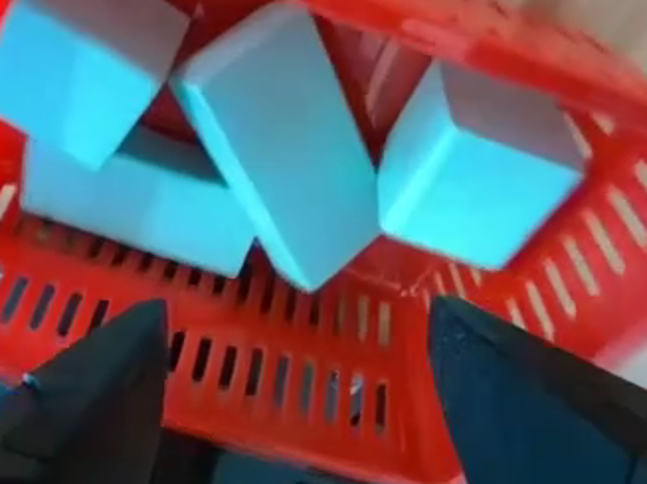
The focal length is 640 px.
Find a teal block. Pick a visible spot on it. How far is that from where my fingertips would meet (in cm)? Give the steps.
Where the fingertips would meet: pixel (307, 331), depth ~ 11.0 cm
Teal block: pixel (254, 85), depth ~ 12.8 cm
Forward = object depth - fingertip depth = 12.8 - 11.0 = 1.8 cm
Right of the fingertips ~ -0.9 cm
Down from the fingertips ~ -4.6 cm
Straight-line distance = sqrt(forward**2 + right**2 + down**2) = sqrt(1.8**2 + (-0.9)**2 + (-4.6)**2) = 5.0 cm
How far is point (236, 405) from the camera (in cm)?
16.0
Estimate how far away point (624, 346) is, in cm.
11.2
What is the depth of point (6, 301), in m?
0.160
